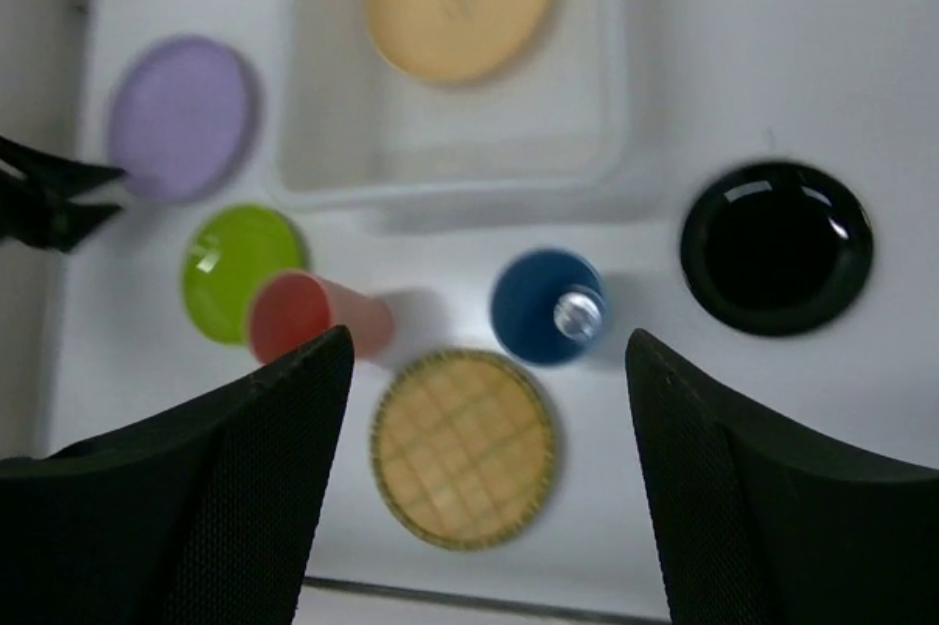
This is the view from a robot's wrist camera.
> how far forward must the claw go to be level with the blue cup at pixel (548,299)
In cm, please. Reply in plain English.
Moving straight along its axis, the tool tip reaches the level of the blue cup at pixel (548,299) after 23.5 centimetres.
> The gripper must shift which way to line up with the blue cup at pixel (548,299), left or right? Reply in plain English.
Horizontally, the blue cup at pixel (548,299) is offset from the gripper to the right.
